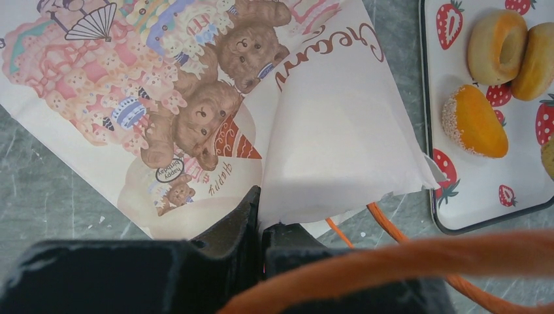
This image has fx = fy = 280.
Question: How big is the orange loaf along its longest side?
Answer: 9.9 centimeters

